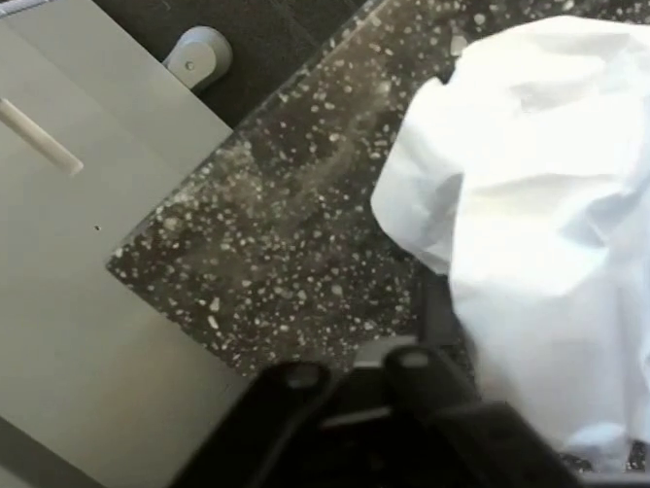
The surface at (498,428) has a depth from the camera of 95 mm.
The surface at (224,404) has a depth from the camera of 721 mm.
The surface at (123,463) has a depth from the camera of 604 mm.
The surface at (225,358) has a depth from the camera of 246 mm.
The surface at (649,273) has a depth from the camera of 127 mm.
The surface at (373,230) has a depth from the camera of 214 mm.
The distance between the lens and the surface at (539,306) is 134 mm.
The distance from the surface at (225,358) to the surface at (224,404) is 493 mm.
